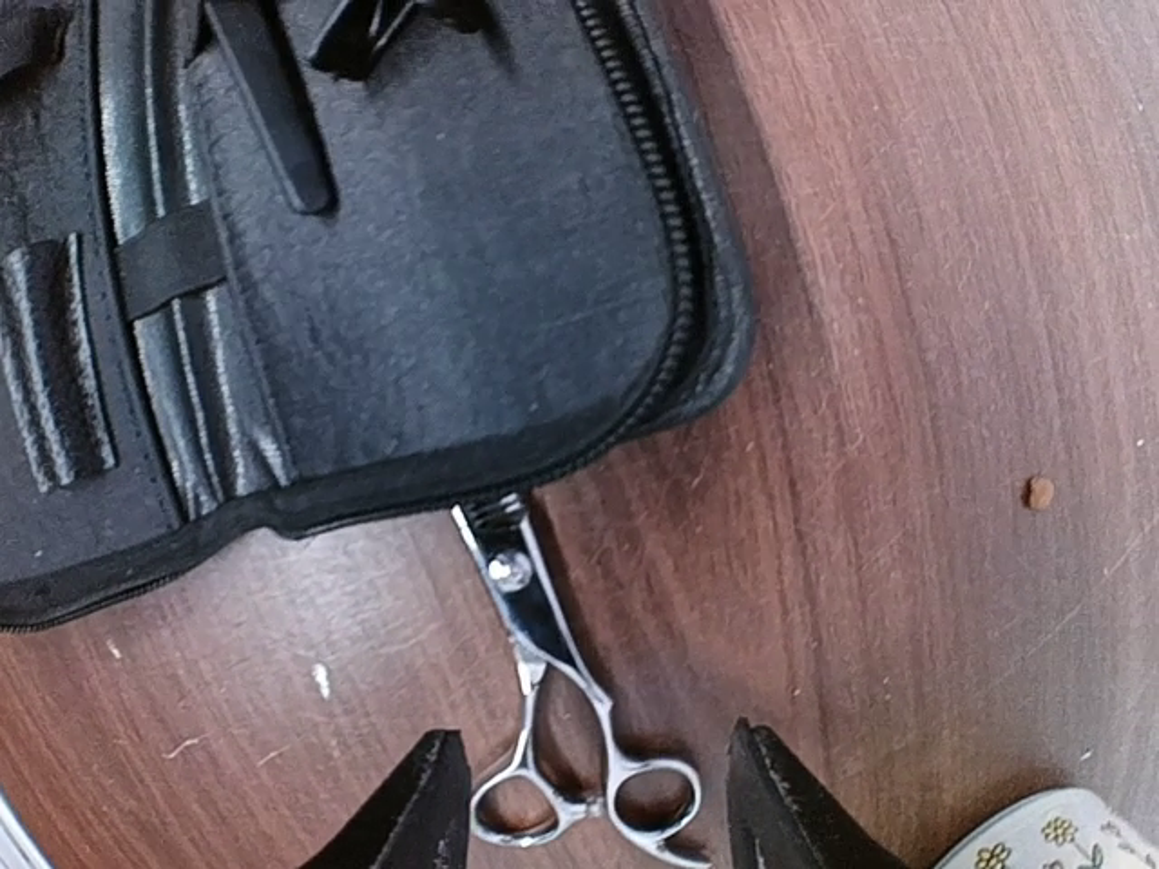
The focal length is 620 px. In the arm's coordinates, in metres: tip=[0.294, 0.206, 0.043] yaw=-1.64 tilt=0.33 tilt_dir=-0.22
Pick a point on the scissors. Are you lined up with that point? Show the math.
Scissors: at (497, 529)
Going straight down, the gripper lands at: (590, 673)
Error right in the image ≈ -0.018 m
Error up in the image ≈ 0.034 m
Image right, in the arm's axes = (cos(yaw), sin(yaw)) = (cos(-1.64), sin(-1.64)) = (-0.069, -0.998)
Image up, in the arm's axes = (-sin(yaw), cos(yaw)) = (0.998, -0.069)
Move = error right · image right + error up · image up = -0.018 · (-0.069, -0.998) + 0.034 · (0.998, -0.069) = (0.035, 0.016) m
Goal = tip + move = (0.294, 0.206) + (0.035, 0.016) = (0.329, 0.222) m
Length of the move = √(0.035² + 0.016²) = 0.038 m
Lined up (within 0.02 m)? 0.038 ≥ 0.02, so no
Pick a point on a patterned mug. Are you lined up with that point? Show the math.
Patterned mug: at (1063, 813)
Going straight down, the gripper lands at: (590, 673)
Error right in the image ≈ 0.140 m
Error up in the image ≈ -0.064 m
Image right, in the arm's axes = (cos(yaw), sin(yaw)) = (cos(-1.64), sin(-1.64)) = (-0.069, -0.998)
Image up, in the arm's axes = (-sin(yaw), cos(yaw)) = (0.998, -0.069)
Move = error right · image right + error up · image up = 0.140 · (-0.069, -0.998) + (-0.064) · (0.998, -0.069) = (-0.074, -0.135) m
Goal = tip + move = (0.294, 0.206) + (-0.074, -0.135) = (0.220, 0.071) m
Length of the move = √((-0.074)² + (-0.135)²) = 0.154 m
Lined up (within 0.02 m)? 0.154 ≥ 0.02, so no
